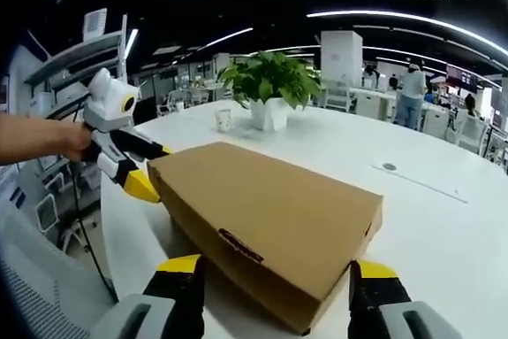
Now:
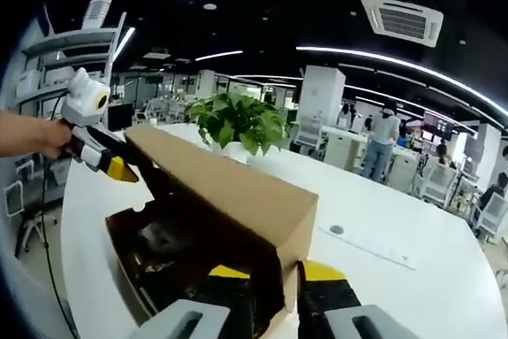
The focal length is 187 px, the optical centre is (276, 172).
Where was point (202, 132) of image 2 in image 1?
[238, 98]
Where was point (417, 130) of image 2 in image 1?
[442, 86]
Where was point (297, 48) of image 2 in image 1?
[308, 15]
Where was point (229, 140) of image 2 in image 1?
[269, 95]
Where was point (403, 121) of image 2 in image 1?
[427, 77]
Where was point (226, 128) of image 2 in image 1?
[264, 84]
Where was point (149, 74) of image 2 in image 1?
[163, 70]
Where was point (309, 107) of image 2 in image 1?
[332, 72]
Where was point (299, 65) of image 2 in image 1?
[313, 33]
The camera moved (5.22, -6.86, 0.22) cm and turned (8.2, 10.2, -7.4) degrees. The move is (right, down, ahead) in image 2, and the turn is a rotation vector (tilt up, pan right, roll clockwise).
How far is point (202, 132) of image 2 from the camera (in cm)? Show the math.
In image 1: (238, 98)
Lens distortion: too large to triangulate
Estimated depth ≈ 70.7 cm
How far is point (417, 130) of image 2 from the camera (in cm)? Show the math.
In image 1: (442, 86)
Lens distortion: too large to triangulate
Estimated depth ≈ 475.8 cm
